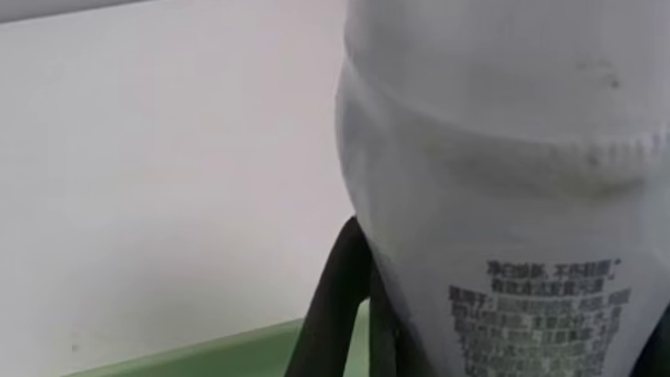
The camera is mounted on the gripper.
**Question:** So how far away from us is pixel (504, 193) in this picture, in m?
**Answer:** Along the camera's viewing axis, pixel (504, 193) is 0.084 metres out.

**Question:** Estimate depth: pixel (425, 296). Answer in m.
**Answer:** Pixel (425, 296) appears at a camera distance of 0.098 metres.

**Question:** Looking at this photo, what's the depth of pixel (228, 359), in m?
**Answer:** Pixel (228, 359) appears at a camera distance of 0.198 metres.

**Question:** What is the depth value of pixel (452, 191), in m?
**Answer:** From the lens, pixel (452, 191) is about 0.087 metres away.

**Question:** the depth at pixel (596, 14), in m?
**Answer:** Pixel (596, 14) is at a depth of 0.074 metres.

